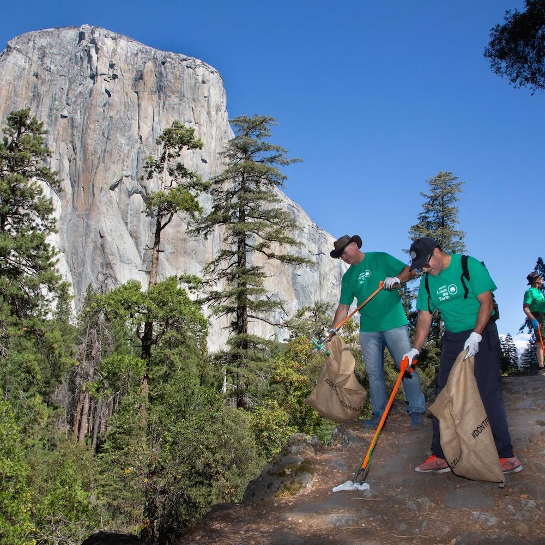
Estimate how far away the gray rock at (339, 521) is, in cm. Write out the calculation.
Edges: (326, 520), (356, 520)
Actual size ~ 24.4 cm
Size in pixels = 356 - 326 = 30 px
Focal length ~ 490 px
Distance = focal length * actual size / size in pixels = 490 * 24.4 / 30 = 398.5 cm
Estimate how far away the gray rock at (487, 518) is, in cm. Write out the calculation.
Edges: (472, 515), (498, 521)
Actual size ~ 20.0 cm
Size in pixels = sqrt((498 - 472)**2 + (521 - 515)**2) = 27 px
Distance = focal length * actual size / size in pixels = 490 * 20.0 / 27 = 363.0 cm
